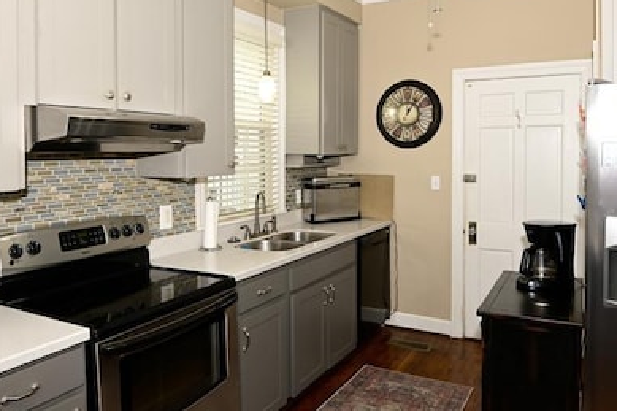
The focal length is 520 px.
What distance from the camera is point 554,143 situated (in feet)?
11.8

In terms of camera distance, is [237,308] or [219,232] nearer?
[237,308]

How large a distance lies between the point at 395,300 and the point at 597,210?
2.74 metres

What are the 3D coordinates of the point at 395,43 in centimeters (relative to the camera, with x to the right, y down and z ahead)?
(72, -133, 415)

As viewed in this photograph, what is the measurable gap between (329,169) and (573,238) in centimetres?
245

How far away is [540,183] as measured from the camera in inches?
145

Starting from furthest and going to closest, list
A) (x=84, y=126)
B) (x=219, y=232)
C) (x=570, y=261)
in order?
(x=219, y=232) > (x=570, y=261) > (x=84, y=126)

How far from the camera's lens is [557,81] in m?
3.57

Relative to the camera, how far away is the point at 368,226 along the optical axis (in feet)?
13.0

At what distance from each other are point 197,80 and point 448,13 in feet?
7.48

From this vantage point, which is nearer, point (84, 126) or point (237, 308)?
point (84, 126)

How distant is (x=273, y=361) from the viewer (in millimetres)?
2828

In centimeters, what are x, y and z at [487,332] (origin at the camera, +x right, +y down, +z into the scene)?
(73, 51, 211)

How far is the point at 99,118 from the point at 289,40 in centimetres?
219

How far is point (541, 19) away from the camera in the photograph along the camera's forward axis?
358 cm

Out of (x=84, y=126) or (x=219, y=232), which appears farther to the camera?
(x=219, y=232)

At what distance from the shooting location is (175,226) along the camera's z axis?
297cm

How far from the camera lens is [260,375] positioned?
273cm

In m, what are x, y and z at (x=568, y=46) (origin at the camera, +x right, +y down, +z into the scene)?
(1.85, -1.12, 3.51)

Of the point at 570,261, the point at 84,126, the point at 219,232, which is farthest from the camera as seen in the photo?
the point at 219,232

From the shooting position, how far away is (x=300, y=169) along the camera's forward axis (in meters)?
4.19

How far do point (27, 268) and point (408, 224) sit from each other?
2.86 meters

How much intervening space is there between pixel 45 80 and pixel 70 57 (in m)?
0.14
